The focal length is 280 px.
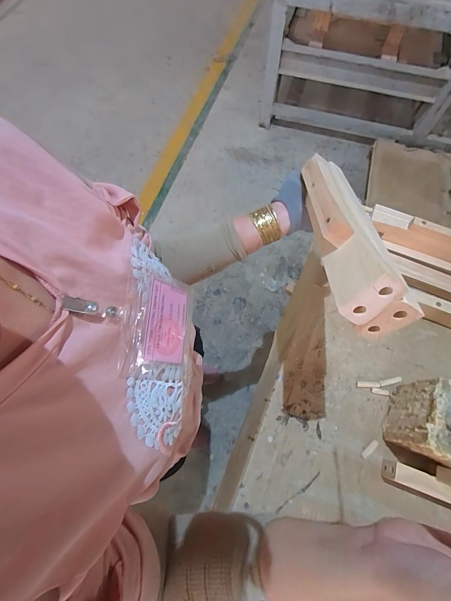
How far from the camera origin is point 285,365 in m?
0.56

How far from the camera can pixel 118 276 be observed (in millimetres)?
243

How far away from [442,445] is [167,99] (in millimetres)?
2763

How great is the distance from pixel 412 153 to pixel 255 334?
1573 millimetres

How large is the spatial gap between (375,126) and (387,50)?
0.39 m

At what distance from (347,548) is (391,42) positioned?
92.11 inches

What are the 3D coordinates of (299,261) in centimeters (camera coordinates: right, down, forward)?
(42.4, -22.4, 160.4)

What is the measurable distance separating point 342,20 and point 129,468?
2426mm

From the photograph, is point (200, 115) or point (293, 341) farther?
point (200, 115)

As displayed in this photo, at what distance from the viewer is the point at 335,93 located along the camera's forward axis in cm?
215.2

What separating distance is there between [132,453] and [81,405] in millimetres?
60

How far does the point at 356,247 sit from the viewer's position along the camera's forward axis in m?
0.25

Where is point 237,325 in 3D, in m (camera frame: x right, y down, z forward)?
(0.066, 0.130, 1.481)

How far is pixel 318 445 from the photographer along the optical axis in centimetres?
50.7

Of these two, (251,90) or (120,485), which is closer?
(120,485)

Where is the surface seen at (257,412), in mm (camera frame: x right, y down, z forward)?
(63, 220, 552)

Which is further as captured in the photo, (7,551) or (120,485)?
(120,485)

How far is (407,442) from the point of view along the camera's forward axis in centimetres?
44.9

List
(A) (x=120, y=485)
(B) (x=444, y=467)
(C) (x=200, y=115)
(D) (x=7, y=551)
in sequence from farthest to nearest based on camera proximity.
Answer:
(C) (x=200, y=115)
(B) (x=444, y=467)
(A) (x=120, y=485)
(D) (x=7, y=551)

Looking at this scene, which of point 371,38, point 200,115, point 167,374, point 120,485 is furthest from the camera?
point 200,115

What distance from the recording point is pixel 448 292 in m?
0.60

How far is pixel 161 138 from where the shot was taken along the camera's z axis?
2188 mm

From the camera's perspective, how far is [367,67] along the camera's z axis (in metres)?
1.59
